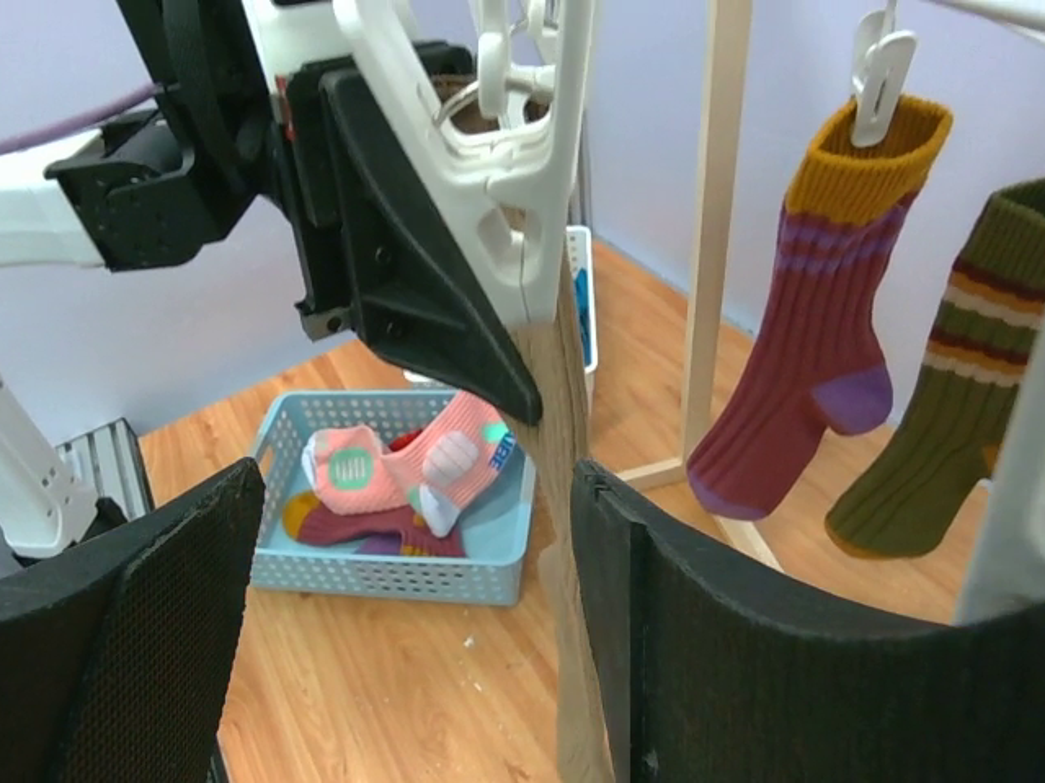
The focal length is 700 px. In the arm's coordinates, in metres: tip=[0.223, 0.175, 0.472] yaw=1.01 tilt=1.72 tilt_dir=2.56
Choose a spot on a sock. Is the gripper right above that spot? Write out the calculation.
Sock: at (815, 379)
Where the gripper would land: below the picture
Error right in the picture ≈ 0.193 m
Error up in the picture ≈ 0.205 m
Picture right, in the arm's axes = (cos(yaw), sin(yaw)) = (cos(1.01), sin(1.01)) = (0.532, 0.847)
Picture up, in the arm's axes = (-sin(yaw), cos(yaw)) = (-0.847, 0.532)
Move = error right × picture right + error up × picture up = 0.193 × (0.532, 0.847) + 0.205 × (-0.847, 0.532) = (-0.071, 0.273) m
Goal = tip + move = (0.223, 0.175) + (-0.071, 0.273) = (0.152, 0.448) m
Distance to move = √((-0.071)² + 0.273²) = 0.282 m
Lined up (within 0.02 m)? 0.282 ≥ 0.02, so no
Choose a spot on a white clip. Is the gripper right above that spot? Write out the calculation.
White clip: at (882, 57)
Where the gripper would land: below the picture
Error right in the picture ≈ 0.186 m
Error up in the picture ≈ 0.203 m
Picture right, in the arm's axes = (cos(yaw), sin(yaw)) = (cos(1.01), sin(1.01)) = (0.532, 0.847)
Picture up, in the arm's axes = (-sin(yaw), cos(yaw)) = (-0.847, 0.532)
Move = error right × picture right + error up × picture up = 0.186 × (0.532, 0.847) + 0.203 × (-0.847, 0.532) = (-0.073, 0.266) m
Goal = tip + move = (0.223, 0.175) + (-0.073, 0.266) = (0.150, 0.441) m
Distance to move = √((-0.073)² + 0.266²) = 0.276 m
Lined up (within 0.02 m)? 0.276 ≥ 0.02, so no
